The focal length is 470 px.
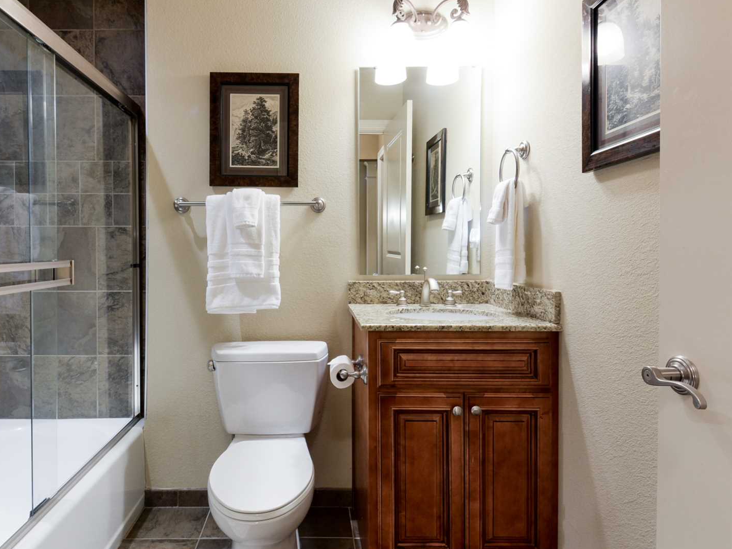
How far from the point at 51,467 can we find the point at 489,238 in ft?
5.99

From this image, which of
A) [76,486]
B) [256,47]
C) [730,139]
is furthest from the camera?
[256,47]

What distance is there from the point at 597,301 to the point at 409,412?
639mm

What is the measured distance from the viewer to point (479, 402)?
1.55 meters

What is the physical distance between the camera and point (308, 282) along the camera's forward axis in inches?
80.2

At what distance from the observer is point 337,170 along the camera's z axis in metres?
2.03

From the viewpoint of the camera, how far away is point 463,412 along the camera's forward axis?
155 cm

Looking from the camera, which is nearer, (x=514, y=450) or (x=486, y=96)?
(x=514, y=450)

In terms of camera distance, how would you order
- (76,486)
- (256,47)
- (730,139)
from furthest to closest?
(256,47), (76,486), (730,139)

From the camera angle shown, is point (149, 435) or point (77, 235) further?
point (149, 435)

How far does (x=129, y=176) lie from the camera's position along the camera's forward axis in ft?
6.30

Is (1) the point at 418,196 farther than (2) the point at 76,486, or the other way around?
(1) the point at 418,196

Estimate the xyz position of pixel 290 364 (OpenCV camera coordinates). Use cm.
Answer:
(-29, 34, 179)

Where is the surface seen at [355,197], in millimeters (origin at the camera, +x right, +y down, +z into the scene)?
(-54, -335, 2047)

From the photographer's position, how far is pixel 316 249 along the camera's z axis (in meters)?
2.03

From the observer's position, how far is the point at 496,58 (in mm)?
2059

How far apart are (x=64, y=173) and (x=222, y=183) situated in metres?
0.61

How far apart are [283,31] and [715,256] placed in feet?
6.00

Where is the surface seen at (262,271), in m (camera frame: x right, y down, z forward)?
(-0.41, -0.01, 1.80)

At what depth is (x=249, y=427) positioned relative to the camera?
1793 mm

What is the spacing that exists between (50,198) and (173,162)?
0.61m

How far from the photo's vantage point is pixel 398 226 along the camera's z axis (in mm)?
2067

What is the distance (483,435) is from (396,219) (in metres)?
0.94
